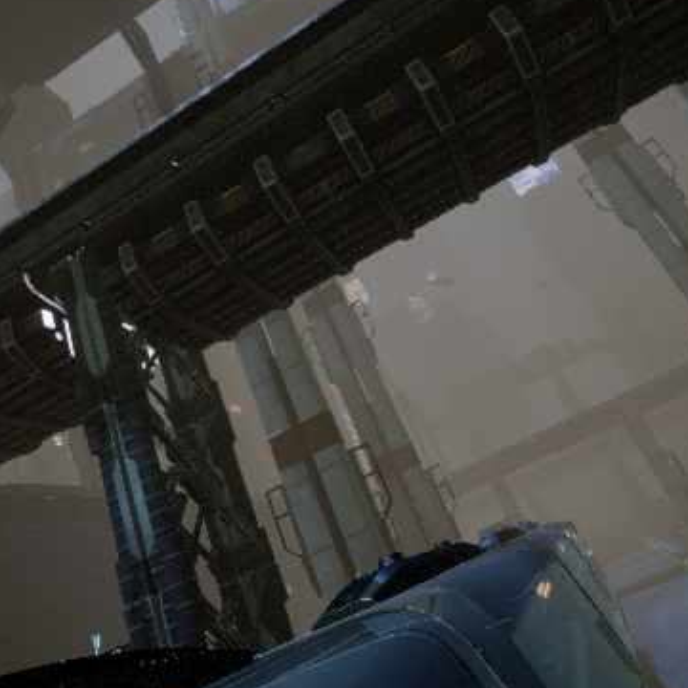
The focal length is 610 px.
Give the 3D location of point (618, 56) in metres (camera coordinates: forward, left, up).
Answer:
(8.98, -4.03, 4.27)

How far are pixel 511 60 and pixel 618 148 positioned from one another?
2288 centimetres

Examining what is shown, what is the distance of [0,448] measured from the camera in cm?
1232

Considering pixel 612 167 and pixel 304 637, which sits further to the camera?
pixel 304 637

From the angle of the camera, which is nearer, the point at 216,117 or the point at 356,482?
the point at 216,117

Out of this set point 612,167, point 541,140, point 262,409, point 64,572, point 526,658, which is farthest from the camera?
point 612,167

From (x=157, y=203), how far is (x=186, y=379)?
4.06 m

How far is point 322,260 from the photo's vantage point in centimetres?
1079

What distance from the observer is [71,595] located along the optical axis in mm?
24021

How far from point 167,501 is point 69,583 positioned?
18.2m

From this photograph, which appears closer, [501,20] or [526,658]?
[526,658]

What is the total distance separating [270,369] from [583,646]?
42.6 feet

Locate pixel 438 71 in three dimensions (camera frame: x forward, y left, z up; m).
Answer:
(8.68, -1.35, 3.95)

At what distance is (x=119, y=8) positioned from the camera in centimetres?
2348

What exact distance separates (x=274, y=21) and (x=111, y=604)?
37556 millimetres

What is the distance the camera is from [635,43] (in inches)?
350

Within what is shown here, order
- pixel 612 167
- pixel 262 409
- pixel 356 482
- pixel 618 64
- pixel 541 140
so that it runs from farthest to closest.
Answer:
1. pixel 612 167
2. pixel 262 409
3. pixel 356 482
4. pixel 541 140
5. pixel 618 64

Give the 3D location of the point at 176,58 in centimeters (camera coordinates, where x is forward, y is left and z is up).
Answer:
(2493, 714, 1215)

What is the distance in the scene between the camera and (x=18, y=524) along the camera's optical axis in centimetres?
2344

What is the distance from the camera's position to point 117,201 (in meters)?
10.2

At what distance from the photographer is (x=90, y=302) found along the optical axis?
1037 centimetres

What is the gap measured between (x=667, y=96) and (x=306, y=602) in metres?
71.2

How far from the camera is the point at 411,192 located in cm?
992
